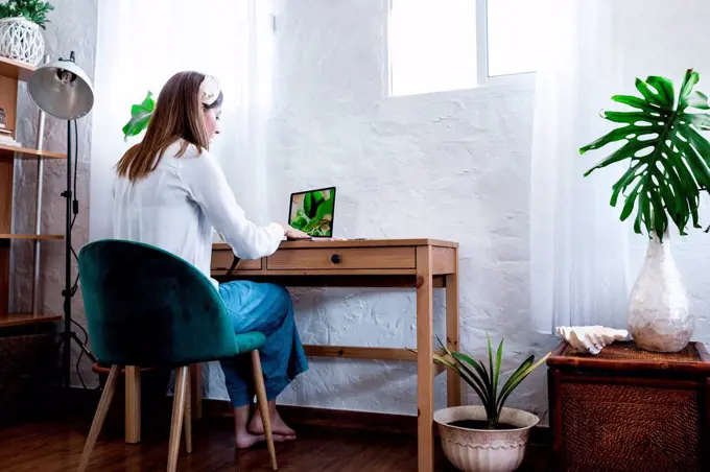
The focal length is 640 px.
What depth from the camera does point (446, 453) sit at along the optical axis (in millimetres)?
1995

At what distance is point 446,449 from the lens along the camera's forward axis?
6.53 feet

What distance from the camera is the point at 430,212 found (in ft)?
8.27

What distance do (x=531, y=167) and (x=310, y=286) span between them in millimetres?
1033

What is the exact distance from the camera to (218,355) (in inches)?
68.2

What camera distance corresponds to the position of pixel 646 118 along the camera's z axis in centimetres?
183

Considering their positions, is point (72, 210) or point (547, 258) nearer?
point (547, 258)

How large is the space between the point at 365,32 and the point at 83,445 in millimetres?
1952

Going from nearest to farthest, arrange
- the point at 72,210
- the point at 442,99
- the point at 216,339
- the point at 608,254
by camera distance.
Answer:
1. the point at 216,339
2. the point at 608,254
3. the point at 442,99
4. the point at 72,210

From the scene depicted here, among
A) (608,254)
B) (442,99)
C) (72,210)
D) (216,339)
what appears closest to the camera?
(216,339)

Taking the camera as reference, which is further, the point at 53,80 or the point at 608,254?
the point at 53,80

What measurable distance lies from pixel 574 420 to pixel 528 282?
71 centimetres

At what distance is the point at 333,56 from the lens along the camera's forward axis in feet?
8.93

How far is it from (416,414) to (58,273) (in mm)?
1991

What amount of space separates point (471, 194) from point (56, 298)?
86.1 inches

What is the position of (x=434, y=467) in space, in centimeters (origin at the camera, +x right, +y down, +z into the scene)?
(26, 76, 210)

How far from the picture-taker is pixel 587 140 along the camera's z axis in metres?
2.14

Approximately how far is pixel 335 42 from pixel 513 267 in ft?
3.96

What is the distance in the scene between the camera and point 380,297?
2.59 m

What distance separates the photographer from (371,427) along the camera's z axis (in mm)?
2551

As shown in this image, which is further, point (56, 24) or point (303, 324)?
point (56, 24)

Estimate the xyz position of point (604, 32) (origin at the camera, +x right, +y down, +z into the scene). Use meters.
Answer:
(0.84, -0.68, 2.15)

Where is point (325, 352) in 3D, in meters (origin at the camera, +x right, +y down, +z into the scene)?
(-0.12, 0.46, 2.55)
